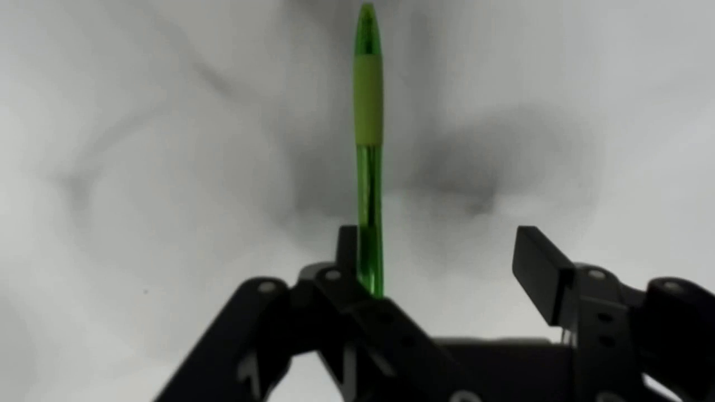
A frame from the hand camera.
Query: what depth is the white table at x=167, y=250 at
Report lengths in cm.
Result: about 20.2 cm
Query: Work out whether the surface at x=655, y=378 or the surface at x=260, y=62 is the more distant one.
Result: the surface at x=260, y=62
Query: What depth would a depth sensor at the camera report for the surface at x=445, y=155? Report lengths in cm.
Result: about 18.7 cm
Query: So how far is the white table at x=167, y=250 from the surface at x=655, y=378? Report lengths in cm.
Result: about 19.9 cm
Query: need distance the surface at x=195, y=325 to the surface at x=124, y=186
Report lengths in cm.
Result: about 8.2 cm
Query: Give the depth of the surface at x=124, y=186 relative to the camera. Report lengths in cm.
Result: about 18.9 cm
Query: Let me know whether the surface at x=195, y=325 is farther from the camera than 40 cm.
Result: nope
